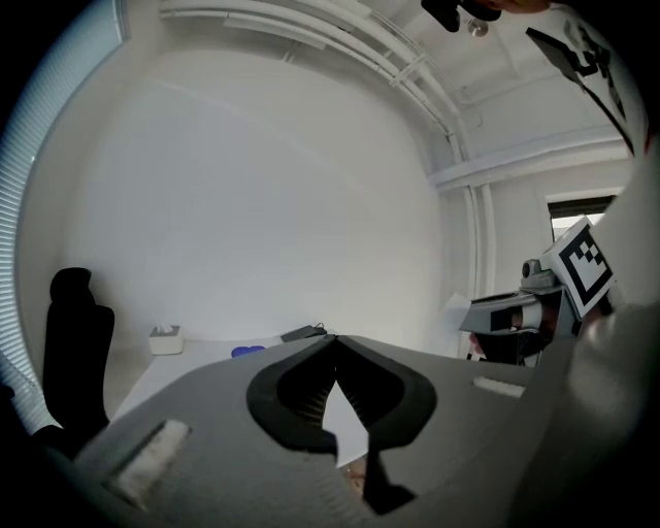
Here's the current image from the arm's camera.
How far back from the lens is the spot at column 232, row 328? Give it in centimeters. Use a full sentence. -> From the viewpoint of this photo, the spot at column 232, row 328 is 57.3 cm away.
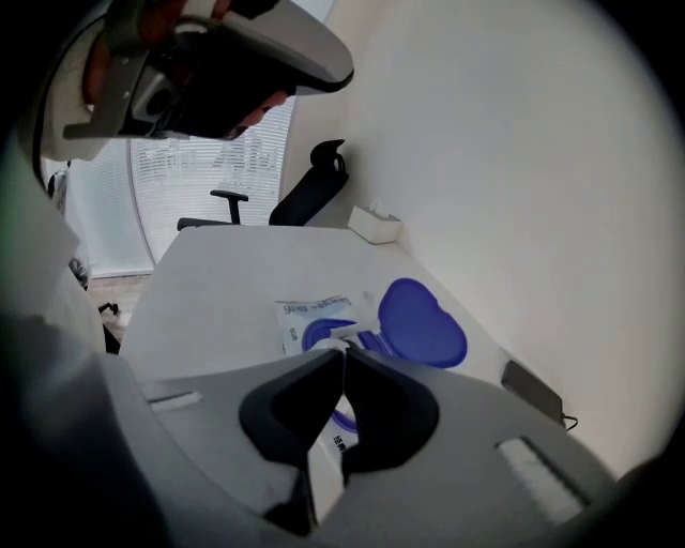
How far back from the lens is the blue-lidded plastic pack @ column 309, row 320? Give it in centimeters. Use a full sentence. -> From the viewpoint of this photo, the blue-lidded plastic pack @ column 309, row 320 is 16.6 cm away.
